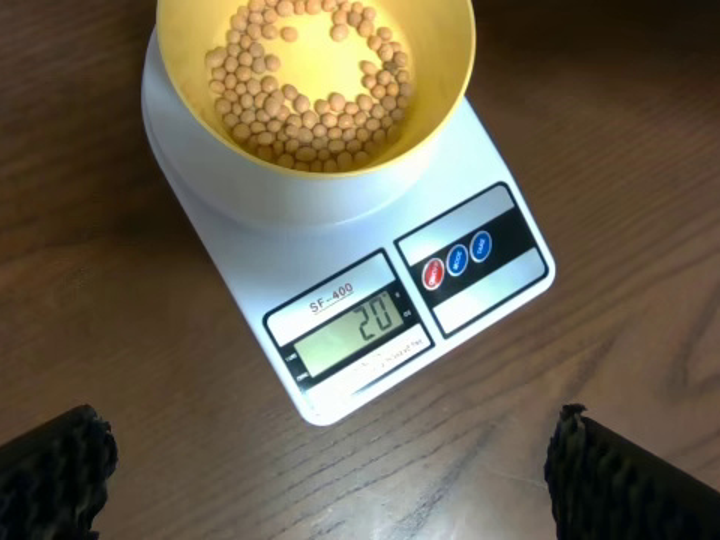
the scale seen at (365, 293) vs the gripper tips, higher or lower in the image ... higher
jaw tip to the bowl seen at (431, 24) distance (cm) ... 18.2
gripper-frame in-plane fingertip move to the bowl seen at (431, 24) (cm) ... 4.0 to the right / 7.5 up
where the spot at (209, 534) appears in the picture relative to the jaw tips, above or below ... below
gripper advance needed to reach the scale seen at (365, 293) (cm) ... 13.5
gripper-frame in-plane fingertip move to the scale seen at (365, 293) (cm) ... 1.4 to the right / 4.1 down
